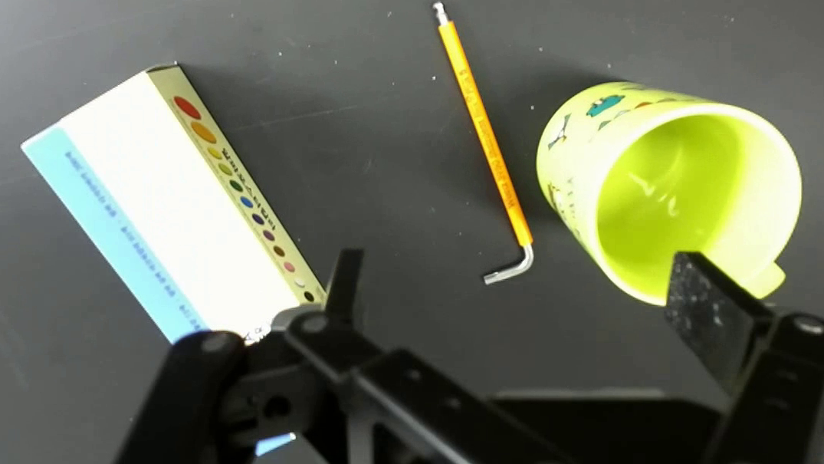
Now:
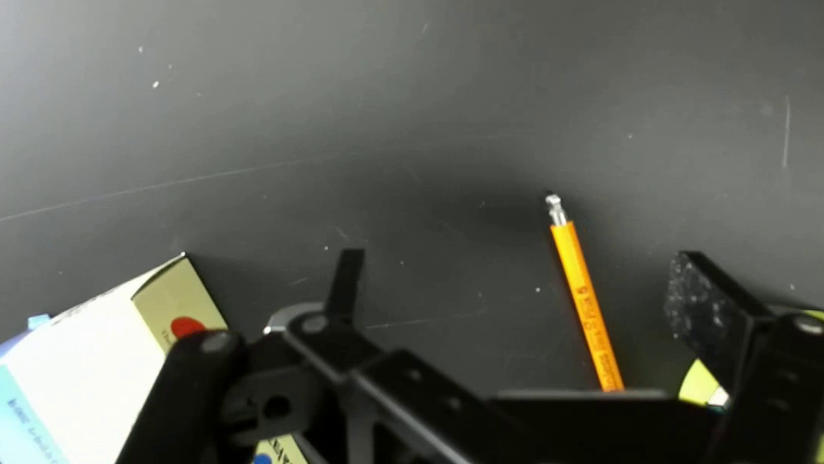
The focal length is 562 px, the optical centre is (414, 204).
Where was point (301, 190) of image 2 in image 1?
[257, 9]
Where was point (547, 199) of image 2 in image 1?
[434, 5]
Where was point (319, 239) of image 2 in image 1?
[273, 47]
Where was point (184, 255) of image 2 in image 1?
[176, 64]
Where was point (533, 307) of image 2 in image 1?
[431, 90]
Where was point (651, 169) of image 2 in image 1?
out of view
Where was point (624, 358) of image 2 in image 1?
[498, 125]
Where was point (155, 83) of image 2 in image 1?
out of view
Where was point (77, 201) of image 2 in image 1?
[91, 27]
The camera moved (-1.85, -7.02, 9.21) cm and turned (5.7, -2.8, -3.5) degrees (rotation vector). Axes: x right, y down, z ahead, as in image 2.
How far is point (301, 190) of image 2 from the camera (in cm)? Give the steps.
Same point in image 1: (257, 9)
Lens distortion: small
Corrected for the turn = (257, 9) rotated by (-5.7, 2.8, 3.5) degrees = (300, 64)
Parallax in y = 64 - 190 = -126 px
Pixels from centre = 64 - 204 = -140 px
Depth = (focal length * move down - pixels from centre * move ahead) / parallax = (562 * (-7.02) - (-140) * 9.21) / (-126) = (-3945.24 - (-1289.4)) / (-126) = -2655.84 / (-126) = 21.1 cm
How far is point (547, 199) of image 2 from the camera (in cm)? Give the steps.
Same point in image 1: (434, 5)
Lens distortion: small
Corrected for the turn = (434, 5) rotated by (-5.7, 2.8, 3.5) degrees = (471, 68)
Parallax in y = 68 - 199 = -131 px
Pixels from centre = 68 - 204 = -136 px
Depth = (focal length * move down - pixels from centre * move ahead) / parallax = (562 * (-7.02) - (-136) * 9.21) / (-131) = (-3945.24 - (-1252.56)) / (-131) = -2692.68 / (-131) = 20.6 cm
